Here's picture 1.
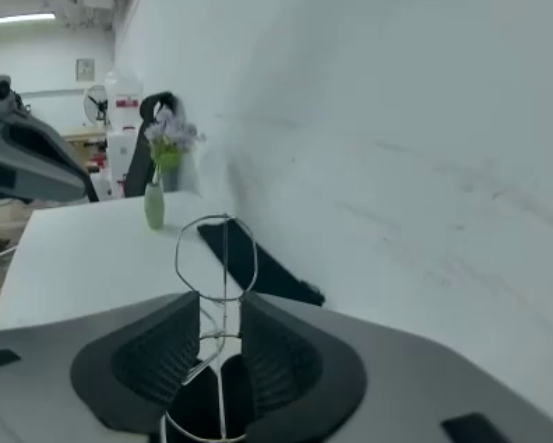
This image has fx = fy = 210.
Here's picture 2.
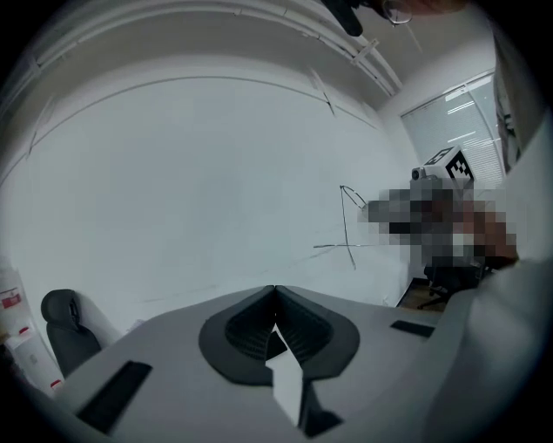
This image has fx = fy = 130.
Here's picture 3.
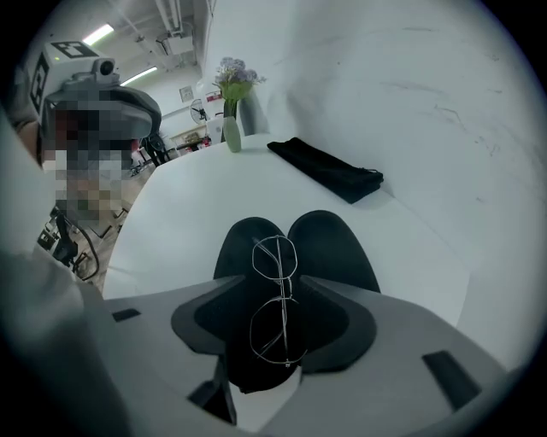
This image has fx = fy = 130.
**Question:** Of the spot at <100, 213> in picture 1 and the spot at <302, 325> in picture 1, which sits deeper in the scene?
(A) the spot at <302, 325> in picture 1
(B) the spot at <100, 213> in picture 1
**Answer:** (B) the spot at <100, 213> in picture 1

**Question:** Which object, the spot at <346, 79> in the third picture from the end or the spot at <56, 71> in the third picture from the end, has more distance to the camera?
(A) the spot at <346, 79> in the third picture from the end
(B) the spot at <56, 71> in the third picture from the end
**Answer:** (B) the spot at <56, 71> in the third picture from the end

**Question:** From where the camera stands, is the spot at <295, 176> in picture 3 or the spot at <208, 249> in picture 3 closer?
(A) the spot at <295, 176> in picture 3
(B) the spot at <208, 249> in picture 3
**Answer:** (B) the spot at <208, 249> in picture 3

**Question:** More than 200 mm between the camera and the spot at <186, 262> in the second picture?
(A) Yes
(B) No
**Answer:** (A) Yes

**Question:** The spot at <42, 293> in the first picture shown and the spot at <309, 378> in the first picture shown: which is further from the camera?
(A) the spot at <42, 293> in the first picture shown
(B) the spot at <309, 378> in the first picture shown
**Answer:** (A) the spot at <42, 293> in the first picture shown

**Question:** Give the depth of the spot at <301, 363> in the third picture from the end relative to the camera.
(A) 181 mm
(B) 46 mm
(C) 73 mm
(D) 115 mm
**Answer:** (C) 73 mm

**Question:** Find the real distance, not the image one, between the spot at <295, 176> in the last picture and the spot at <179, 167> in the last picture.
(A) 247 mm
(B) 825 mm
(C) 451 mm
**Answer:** (C) 451 mm

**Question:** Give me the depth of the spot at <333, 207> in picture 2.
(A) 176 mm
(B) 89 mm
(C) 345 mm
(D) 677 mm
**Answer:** (D) 677 mm

